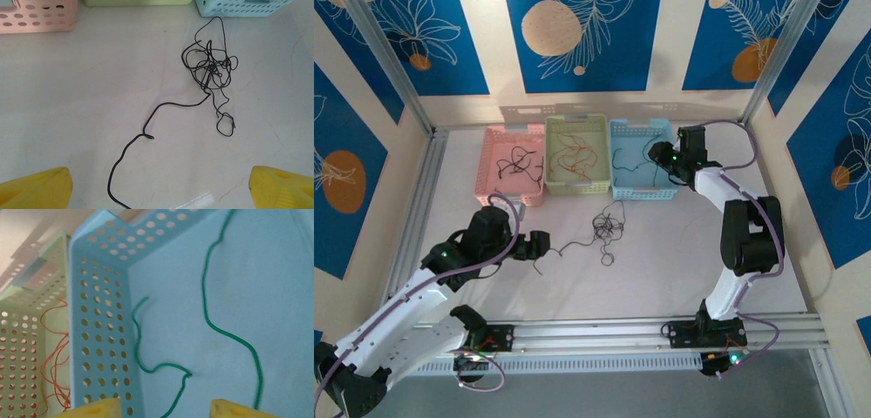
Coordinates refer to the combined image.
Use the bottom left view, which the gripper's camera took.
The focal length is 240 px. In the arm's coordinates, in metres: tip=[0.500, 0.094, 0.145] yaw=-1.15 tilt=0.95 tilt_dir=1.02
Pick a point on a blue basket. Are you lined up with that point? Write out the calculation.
Blue basket: at (99, 329)
Spot straight below the gripper: (264, 401)
Error right in the picture: about -0.141 m
Error up in the picture: about 0.066 m
Picture right, in the arm's axes = (cos(yaw), sin(yaw)) = (cos(-1.15), sin(-1.15)) = (0.408, -0.913)
Picture up, in the arm's axes = (-sin(yaw), cos(yaw)) = (0.913, 0.408)
Move = error right * picture right + error up * picture up = -0.141 * (0.408, -0.913) + 0.066 * (0.913, 0.408) = (0.003, 0.156) m
Goal = tip + move = (0.500, 0.094) + (0.003, 0.156) = (0.503, 0.250) m
Distance to move = sqrt(0.003^2 + 0.156^2) = 0.156 m
Lined up (within 0.02 m)? 0.156 >= 0.02, so no
